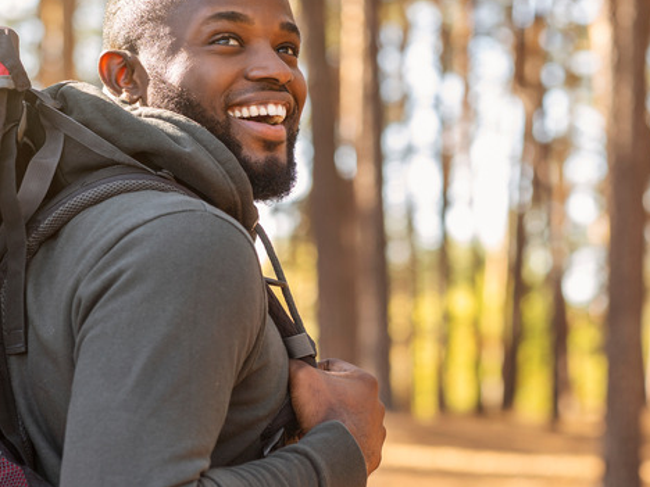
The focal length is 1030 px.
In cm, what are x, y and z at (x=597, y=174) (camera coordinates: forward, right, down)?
(3190, 842, -214)

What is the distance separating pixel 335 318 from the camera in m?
11.9

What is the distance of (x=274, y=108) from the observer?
2164 millimetres

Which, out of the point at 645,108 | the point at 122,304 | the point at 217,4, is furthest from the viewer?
the point at 645,108

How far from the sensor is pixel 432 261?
133 feet

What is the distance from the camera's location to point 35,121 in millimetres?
1959

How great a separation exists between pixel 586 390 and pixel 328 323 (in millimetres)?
35744

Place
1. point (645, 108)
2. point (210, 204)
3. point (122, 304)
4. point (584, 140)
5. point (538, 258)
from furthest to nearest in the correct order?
point (538, 258) > point (584, 140) > point (645, 108) > point (210, 204) > point (122, 304)

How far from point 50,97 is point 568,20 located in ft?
80.2

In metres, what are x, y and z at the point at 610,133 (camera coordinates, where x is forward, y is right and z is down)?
(10.06, 2.78, -1.07)

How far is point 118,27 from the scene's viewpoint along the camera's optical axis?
2265mm

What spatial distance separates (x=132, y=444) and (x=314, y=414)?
51 centimetres

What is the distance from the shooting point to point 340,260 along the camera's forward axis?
12271mm

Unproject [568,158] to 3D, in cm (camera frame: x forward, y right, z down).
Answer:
(3038, 717, -249)

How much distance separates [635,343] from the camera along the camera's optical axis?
990cm

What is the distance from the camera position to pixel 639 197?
994 cm

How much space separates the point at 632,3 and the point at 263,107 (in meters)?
8.75

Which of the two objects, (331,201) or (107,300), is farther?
(331,201)

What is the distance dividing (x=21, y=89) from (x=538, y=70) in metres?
22.7

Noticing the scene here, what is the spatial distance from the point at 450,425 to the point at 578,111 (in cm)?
1198

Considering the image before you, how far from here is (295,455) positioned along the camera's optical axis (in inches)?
68.1

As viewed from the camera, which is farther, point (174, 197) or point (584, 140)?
point (584, 140)

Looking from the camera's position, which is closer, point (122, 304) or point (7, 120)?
point (122, 304)
